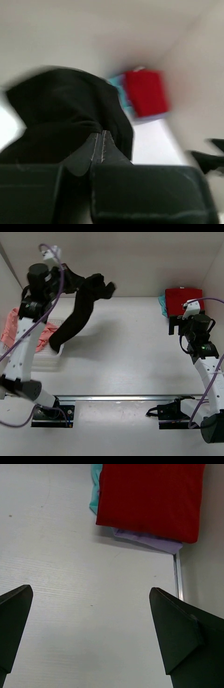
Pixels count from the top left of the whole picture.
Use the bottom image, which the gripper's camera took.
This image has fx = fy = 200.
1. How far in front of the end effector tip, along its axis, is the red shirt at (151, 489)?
Around 12.6 in
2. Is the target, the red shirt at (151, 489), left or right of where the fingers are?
Right
